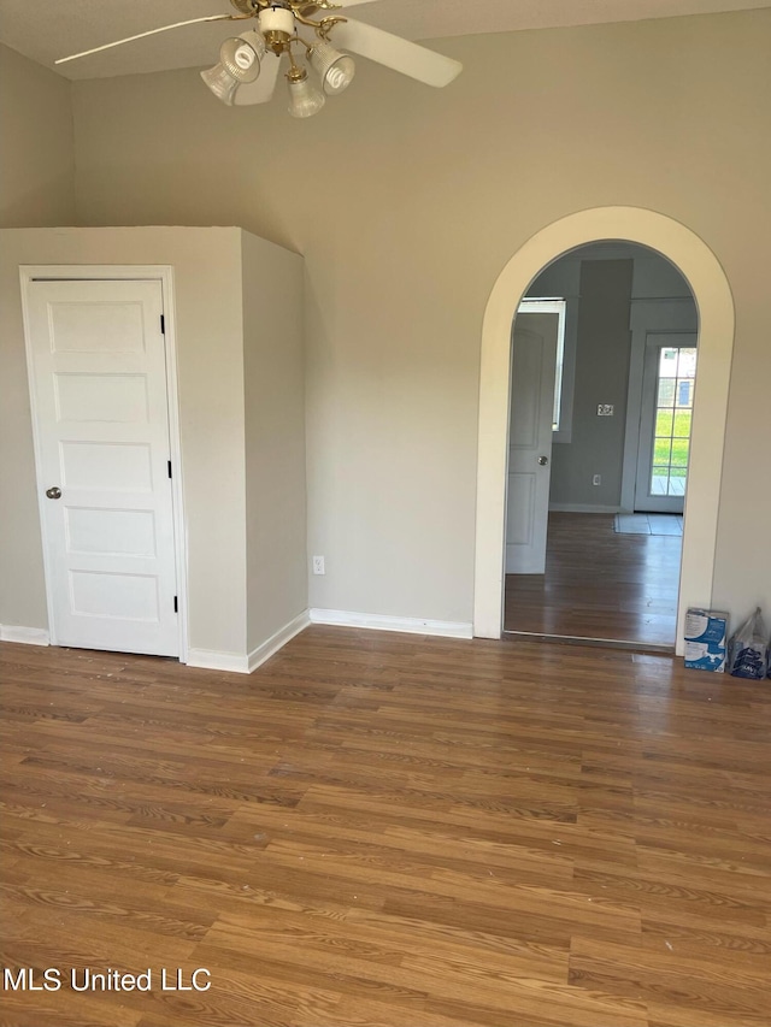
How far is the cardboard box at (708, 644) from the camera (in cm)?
363.1
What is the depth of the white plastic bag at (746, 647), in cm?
357.4
